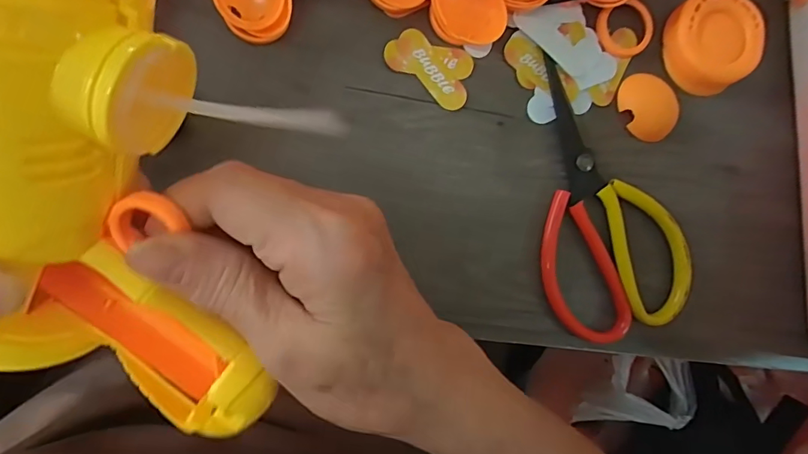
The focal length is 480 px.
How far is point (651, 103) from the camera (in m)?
0.29
